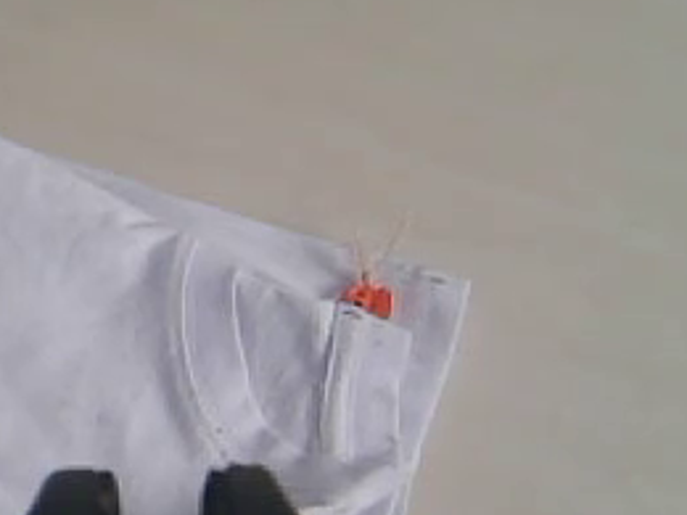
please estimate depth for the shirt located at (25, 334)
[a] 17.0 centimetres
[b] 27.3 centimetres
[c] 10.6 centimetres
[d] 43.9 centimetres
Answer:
d
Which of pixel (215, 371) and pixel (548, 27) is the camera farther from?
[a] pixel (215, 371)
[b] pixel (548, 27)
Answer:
b
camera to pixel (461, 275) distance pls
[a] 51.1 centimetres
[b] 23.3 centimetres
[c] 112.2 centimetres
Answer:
a
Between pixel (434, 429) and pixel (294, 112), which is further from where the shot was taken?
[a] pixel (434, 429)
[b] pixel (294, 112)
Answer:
b
